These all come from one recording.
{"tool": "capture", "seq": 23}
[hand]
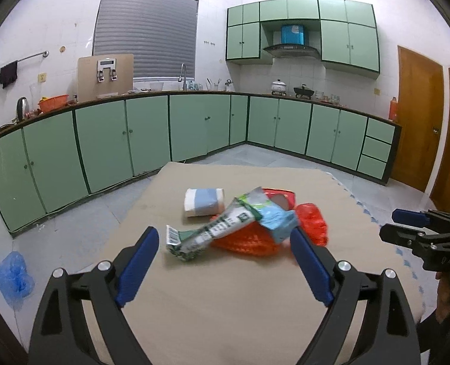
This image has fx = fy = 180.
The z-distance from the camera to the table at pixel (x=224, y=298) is 0.2 metres.
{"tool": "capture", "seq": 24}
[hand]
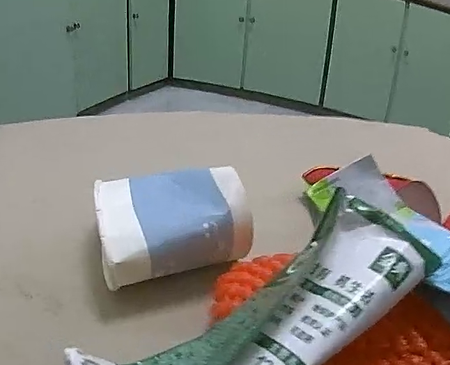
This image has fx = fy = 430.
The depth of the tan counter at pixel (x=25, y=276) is 0.2 metres.
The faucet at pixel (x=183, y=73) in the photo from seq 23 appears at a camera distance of 2.1 metres.
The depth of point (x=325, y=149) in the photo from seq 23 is 2.0 metres.
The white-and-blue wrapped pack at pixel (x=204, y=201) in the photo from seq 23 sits 0.3 metres from the camera.
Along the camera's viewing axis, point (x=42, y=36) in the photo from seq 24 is 1.6 metres out.
